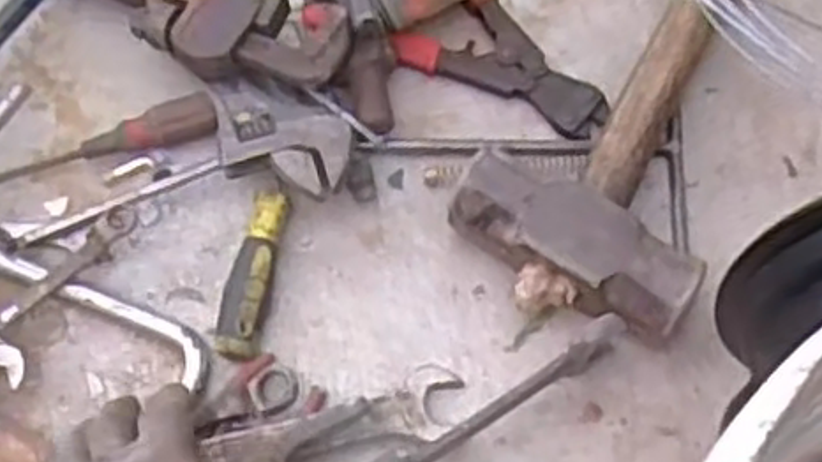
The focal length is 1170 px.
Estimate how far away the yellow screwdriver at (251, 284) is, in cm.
68.7
